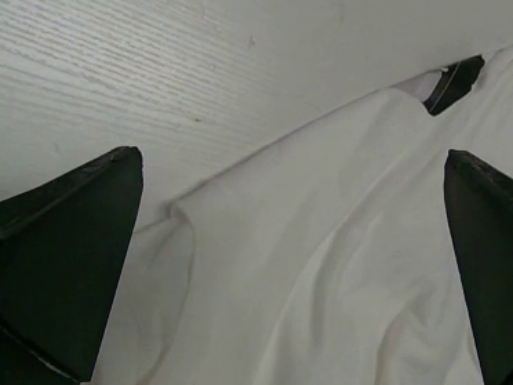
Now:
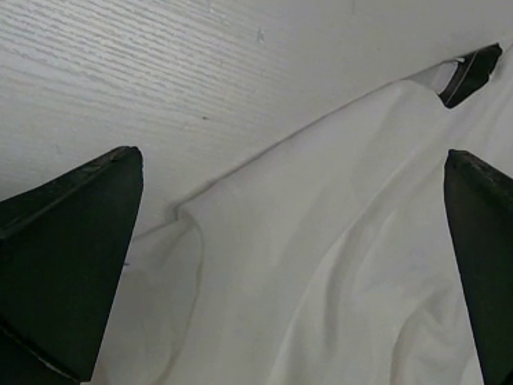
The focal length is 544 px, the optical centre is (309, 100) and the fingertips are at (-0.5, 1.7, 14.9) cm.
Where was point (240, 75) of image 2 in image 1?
[232, 79]
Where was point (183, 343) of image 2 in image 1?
[173, 339]
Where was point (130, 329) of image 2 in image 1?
[123, 325]
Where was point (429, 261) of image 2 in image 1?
[415, 263]
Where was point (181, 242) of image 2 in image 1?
[173, 239]
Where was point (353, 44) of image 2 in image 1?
[341, 52]
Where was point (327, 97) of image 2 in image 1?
[316, 102]
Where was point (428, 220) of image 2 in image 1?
[413, 223]
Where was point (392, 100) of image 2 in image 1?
[378, 106]
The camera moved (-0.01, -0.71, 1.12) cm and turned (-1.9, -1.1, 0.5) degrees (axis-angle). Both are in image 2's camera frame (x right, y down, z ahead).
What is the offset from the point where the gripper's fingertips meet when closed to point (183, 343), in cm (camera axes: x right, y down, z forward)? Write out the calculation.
Same point in image 1: (173, 339)
Lens distortion: small
With the camera's turn undone = (173, 339) rotated by (1.9, 1.1, -0.5) degrees = (188, 318)
Shift in y = 318 - 343 = -25 px
Pixels from centre = 318 - 100 = 218 px
Depth = (focal length * move down - pixels from centre * move ahead) / shift = (544 * (-0.71) - 218 * 1.12) / (-25) = (-386.24 - 244.16) / (-25) = -630.4 / (-25) = 25.2 cm
Right of the camera ≈ -5.9 cm
Down from the camera ≈ 11.4 cm
Offset = (right, down, depth) - fingertips = (-5.9, 11.4, 25.2) - (-0.5, 1.7, 14.9) = (-5.4, 9.7, 10.3) cm
Between the fingers? no
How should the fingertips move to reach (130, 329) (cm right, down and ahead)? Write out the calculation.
Same point in image 1: (123, 325)
Lens distortion: small
With the camera's turn undone = (123, 325) rotated by (1.9, 1.1, -0.5) degrees = (139, 304)
Shift in y = 304 - 329 = -25 px
Pixels from centre = 304 - 100 = 204 px
Depth = (focal length * move down - pixels from centre * move ahead) / shift = (544 * (-0.71) - 204 * 1.12) / (-25) = (-386.24 - 228.48) / (-25) = -614.72 / (-25) = 24.6 cm
Right of the camera = (x - centre x) * depth / focal length = (130 - 309) * 24.6 / 544 = -8.1 cm
Down from the camera = (y - centre y) * depth / focal length = (329 - 100) * 24.6 / 544 = 10.4 cm
Offset = (right, down, depth) - fingertips = (-8.1, 10.4, 24.6) - (-0.5, 1.7, 14.9) = (-7.6, 8.7, 9.7) cm
Between the fingers? no
